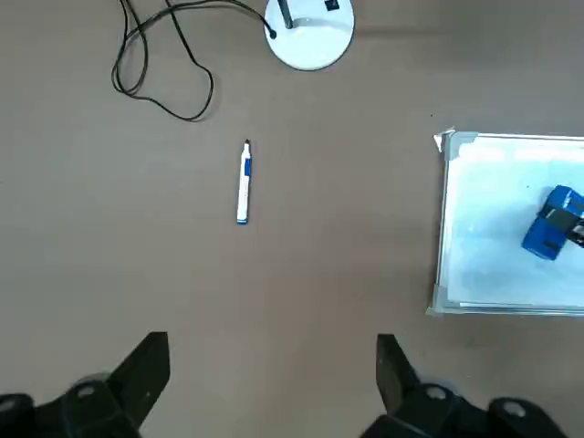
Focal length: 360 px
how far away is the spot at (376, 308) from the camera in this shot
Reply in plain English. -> Seen from the camera, the spot at (376, 308) lies at a depth of 24 inches.
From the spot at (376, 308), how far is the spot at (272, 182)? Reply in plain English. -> The actual distance between the spot at (376, 308) and the spot at (272, 182) is close to 11 inches.
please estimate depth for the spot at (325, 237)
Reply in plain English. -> The spot at (325, 237) is at a depth of 23 inches.
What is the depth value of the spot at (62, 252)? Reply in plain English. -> The camera sees the spot at (62, 252) at a depth of 23 inches.
